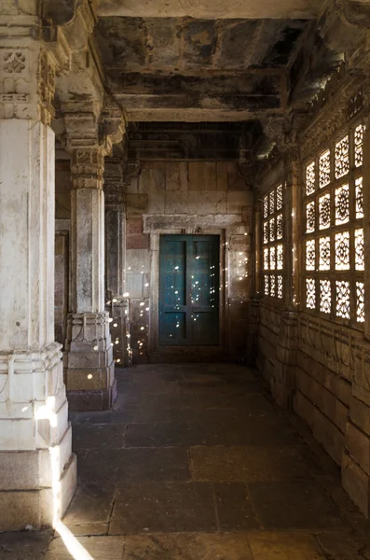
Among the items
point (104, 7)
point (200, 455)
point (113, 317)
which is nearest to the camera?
point (104, 7)

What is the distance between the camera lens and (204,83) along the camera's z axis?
226 inches

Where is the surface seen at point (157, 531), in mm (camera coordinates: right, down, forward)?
(-204, 1832, 3100)

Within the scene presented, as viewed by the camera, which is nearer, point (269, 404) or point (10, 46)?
point (10, 46)

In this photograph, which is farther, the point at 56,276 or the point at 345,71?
the point at 56,276

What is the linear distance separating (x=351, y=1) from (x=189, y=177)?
582 centimetres

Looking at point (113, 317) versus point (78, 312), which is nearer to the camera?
point (78, 312)

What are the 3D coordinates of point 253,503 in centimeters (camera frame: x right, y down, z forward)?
(56, 183, 348)

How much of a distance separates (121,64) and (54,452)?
15.0 feet

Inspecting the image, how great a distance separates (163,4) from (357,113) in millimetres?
1997

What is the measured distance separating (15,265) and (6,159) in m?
0.79

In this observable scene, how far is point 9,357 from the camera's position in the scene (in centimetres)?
309

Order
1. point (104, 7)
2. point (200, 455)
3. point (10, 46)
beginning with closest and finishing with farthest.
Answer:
point (10, 46)
point (104, 7)
point (200, 455)

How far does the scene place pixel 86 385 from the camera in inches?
231

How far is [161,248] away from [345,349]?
5538mm

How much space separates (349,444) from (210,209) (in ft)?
19.8

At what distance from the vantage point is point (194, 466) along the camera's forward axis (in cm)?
416

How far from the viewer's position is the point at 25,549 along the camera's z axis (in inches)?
113

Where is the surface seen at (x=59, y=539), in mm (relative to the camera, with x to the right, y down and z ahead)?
(-890, 1829, 3006)

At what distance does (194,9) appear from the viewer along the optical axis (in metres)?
3.72

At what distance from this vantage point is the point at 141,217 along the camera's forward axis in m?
8.84

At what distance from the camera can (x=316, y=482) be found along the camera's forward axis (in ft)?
12.6

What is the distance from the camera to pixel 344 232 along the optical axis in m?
4.32
